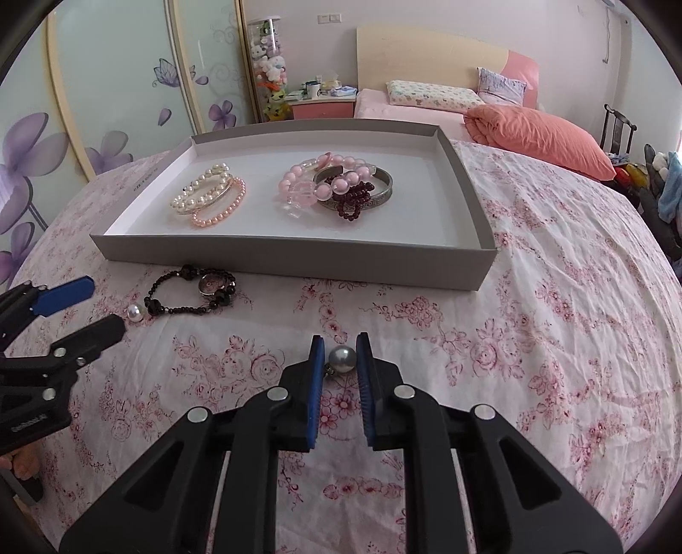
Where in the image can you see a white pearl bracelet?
(200, 192)

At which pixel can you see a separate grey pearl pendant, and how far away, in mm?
(342, 356), 118 mm

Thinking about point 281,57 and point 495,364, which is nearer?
point 495,364

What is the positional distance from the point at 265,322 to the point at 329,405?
0.058 metres

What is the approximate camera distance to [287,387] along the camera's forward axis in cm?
8.3

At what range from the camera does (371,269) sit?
0.461 feet

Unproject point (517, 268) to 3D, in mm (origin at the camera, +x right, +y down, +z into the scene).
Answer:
(124, -6, 154)

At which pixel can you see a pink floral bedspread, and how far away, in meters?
(533, 341), 0.119 meters

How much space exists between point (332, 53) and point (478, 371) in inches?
87.01

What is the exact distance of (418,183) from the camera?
22.0cm

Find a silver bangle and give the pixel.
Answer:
(380,188)

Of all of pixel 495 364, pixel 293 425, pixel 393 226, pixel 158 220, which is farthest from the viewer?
pixel 158 220

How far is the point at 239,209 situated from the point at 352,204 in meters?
0.099

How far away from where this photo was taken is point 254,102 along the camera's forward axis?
5.817ft

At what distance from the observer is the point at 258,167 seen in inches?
10.10

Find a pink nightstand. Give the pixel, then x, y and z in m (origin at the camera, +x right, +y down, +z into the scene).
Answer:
(324, 107), at (-0.107, -1.173, 1.549)

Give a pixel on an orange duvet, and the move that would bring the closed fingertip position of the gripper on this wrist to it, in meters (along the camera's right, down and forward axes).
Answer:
(541, 137), offset (0.798, -0.589, 0.568)

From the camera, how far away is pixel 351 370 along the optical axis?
121 millimetres

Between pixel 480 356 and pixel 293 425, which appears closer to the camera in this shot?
pixel 293 425

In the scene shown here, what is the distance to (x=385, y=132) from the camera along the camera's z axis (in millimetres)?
262

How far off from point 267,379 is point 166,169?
0.290 metres

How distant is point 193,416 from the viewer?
0.204 ft

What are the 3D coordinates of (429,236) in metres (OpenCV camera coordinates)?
(0.062, -0.028, 0.175)
